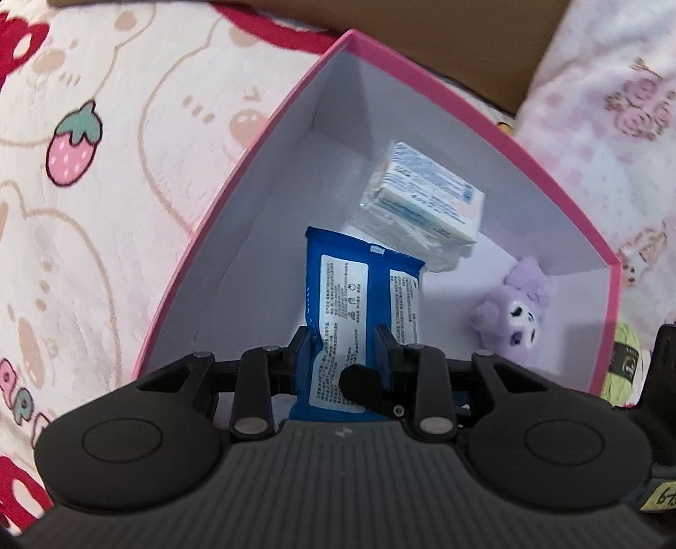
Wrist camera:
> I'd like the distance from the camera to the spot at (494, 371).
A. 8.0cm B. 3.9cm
A.
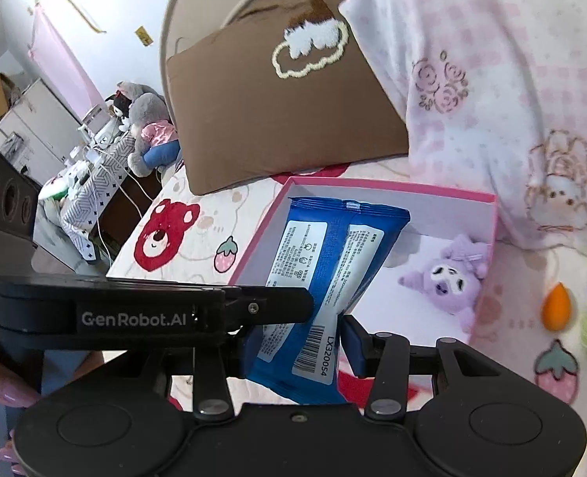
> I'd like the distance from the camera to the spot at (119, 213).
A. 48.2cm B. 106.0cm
B.
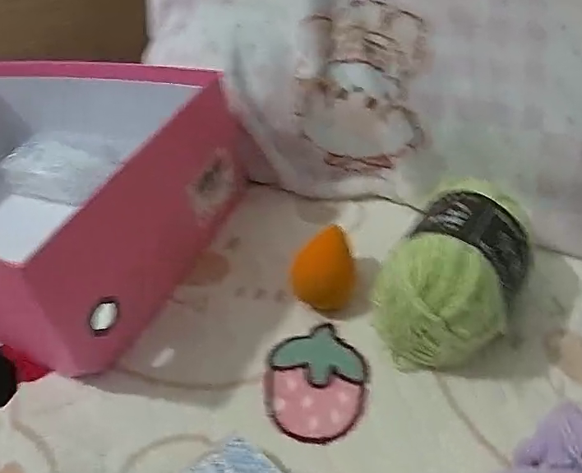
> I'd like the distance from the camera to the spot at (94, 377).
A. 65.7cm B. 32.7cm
B.
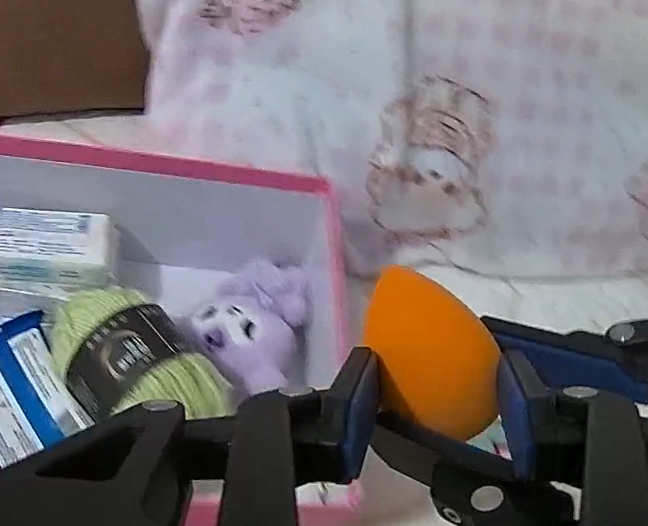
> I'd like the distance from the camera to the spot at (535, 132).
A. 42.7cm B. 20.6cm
A.
